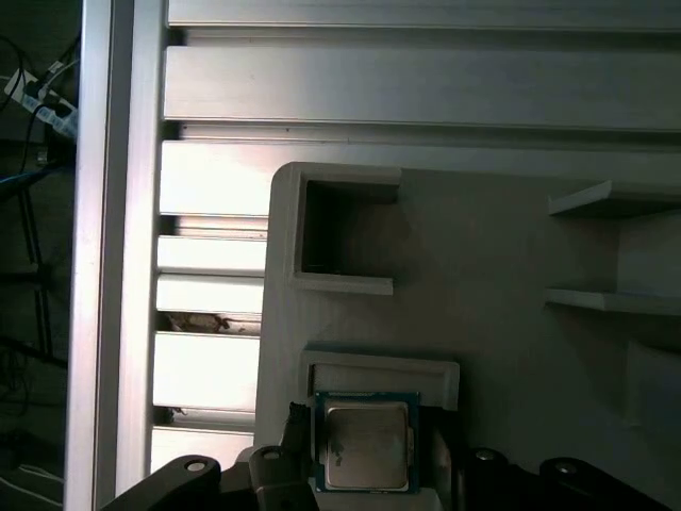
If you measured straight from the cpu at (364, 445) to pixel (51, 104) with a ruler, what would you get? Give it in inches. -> About 47.0 in.
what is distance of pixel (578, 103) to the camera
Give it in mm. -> About 167 mm.
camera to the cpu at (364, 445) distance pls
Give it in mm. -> About 142 mm.
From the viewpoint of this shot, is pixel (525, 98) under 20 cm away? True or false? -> True.
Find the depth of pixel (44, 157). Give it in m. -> About 0.986 m.
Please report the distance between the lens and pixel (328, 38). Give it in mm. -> About 173 mm.
